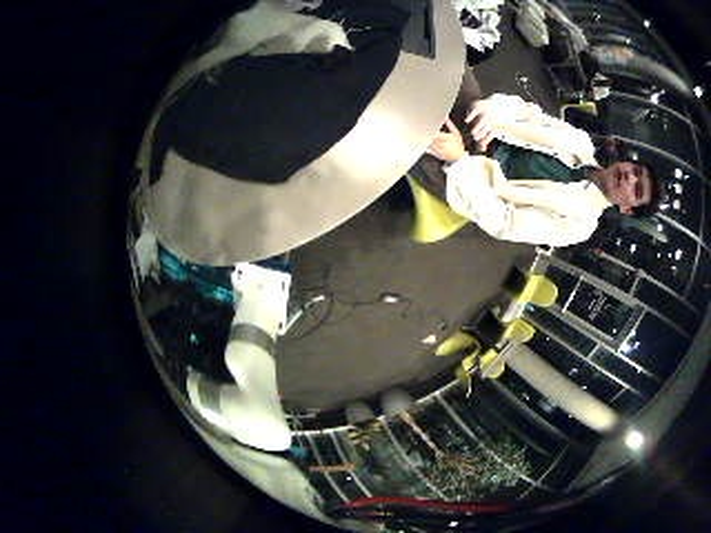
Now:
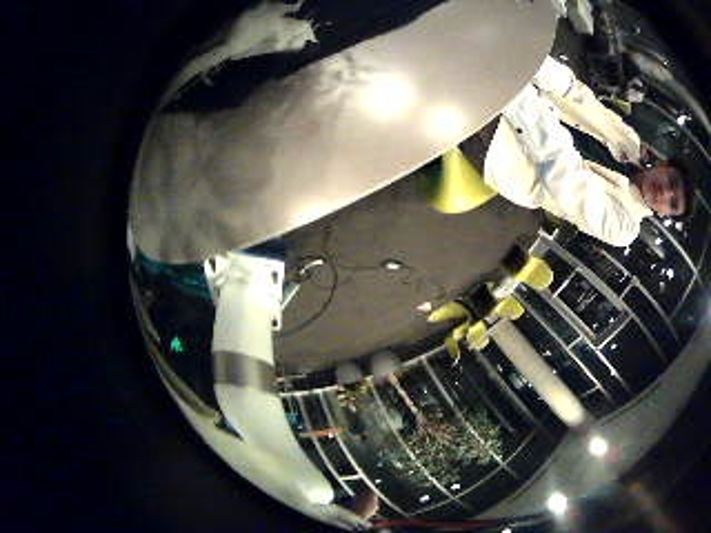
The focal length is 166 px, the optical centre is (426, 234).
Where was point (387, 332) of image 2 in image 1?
[395, 368]
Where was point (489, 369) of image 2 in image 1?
[512, 399]
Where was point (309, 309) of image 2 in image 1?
[314, 344]
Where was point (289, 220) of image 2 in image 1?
[295, 242]
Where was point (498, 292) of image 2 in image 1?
[507, 317]
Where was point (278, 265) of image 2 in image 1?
[286, 277]
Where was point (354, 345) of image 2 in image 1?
[361, 382]
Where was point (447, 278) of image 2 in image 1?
[449, 308]
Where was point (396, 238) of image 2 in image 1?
[391, 272]
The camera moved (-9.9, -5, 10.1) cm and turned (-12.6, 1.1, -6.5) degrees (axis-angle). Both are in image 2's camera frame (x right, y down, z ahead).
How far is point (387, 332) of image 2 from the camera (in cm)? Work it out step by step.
Match in image 1: (395, 368)
Lens distortion: too large to triangulate
Depth by eye ≈ 203.2 cm
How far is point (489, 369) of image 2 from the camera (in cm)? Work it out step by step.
Match in image 1: (512, 399)
Lens distortion: too large to triangulate
Depth by eye ≈ 300.1 cm
